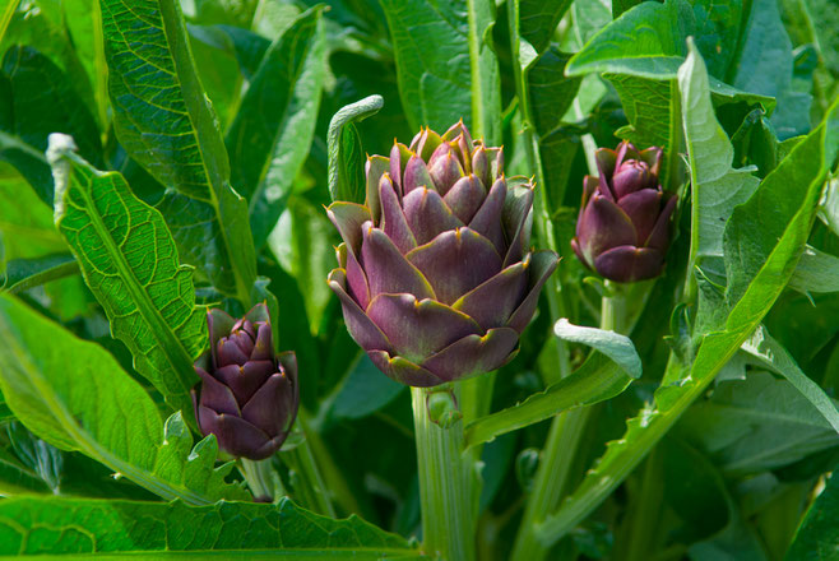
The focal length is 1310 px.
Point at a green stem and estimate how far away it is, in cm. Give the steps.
Pixel: (309, 478)
Edges: (304, 427), (325, 515)
Apparent size = sqrt((325 - 304)^2 + (515 - 427)^2) = 90 px
Actual size: about 4.4 cm
Depth = focal length * actual size / apparent size = 1310 * 4.4 / 90 = 64.0 cm
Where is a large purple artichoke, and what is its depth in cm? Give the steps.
Pixel: (437, 260)
Edges: (430, 385), (448, 130)
Apparent size = sqrt((448 - 430)^2 + (385 - 130)^2) = 256 px
Actual size: about 10.0 cm
Depth = focal length * actual size / apparent size = 1310 * 10.0 / 256 = 51.2 cm
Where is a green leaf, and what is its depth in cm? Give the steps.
Pixel: (130, 272)
Edges: (56, 134), (191, 409)
Apparent size = sqrt((191 - 56)^2 + (409 - 134)^2) = 306 px
Actual size: about 12.8 cm
Depth = focal length * actual size / apparent size = 1310 * 12.8 / 306 = 54.8 cm
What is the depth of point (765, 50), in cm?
63.8
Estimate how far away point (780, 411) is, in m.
0.640
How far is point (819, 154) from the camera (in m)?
0.481
